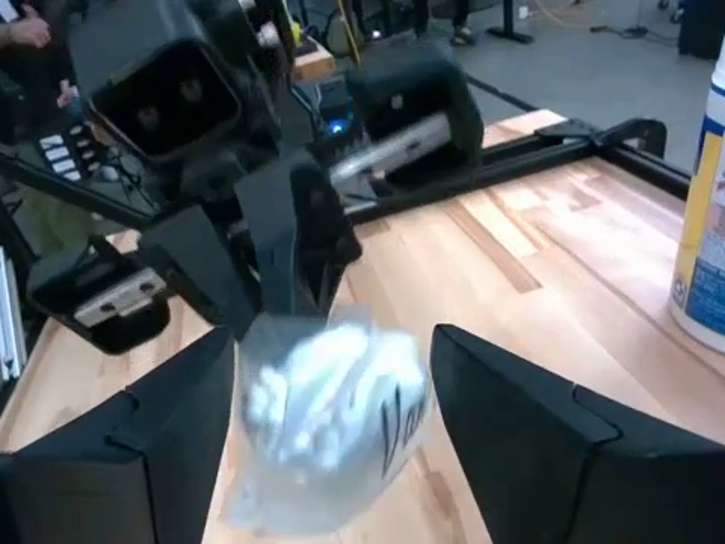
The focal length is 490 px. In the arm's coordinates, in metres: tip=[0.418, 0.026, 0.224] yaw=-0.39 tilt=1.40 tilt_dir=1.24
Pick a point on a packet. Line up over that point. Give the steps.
Packet: at (330, 401)
Going straight down, the gripper lands at: (344, 354)
Offset right in the image ≈ -0.005 m
Offset up in the image ≈ -0.010 m
Image right, in the arm's axes = (cos(yaw), sin(yaw)) = (cos(-0.39), sin(-0.39)) = (0.925, -0.380)
Image up, in the arm's axes = (-sin(yaw), cos(yaw)) = (0.380, 0.925)
Move = offset right × image right + offset up × image up = -0.005 × (0.925, -0.380) + (-0.010) × (0.380, 0.925) = (-0.008, -0.007) m
New position = tip + move = (0.418, 0.026) + (-0.008, -0.007) = (0.410, 0.019) m
Distance to move = √((-0.008)² + (-0.007)²) = 0.011 m
Lined up already (within 0.02 m)? 0.011 < 0.02, so yes
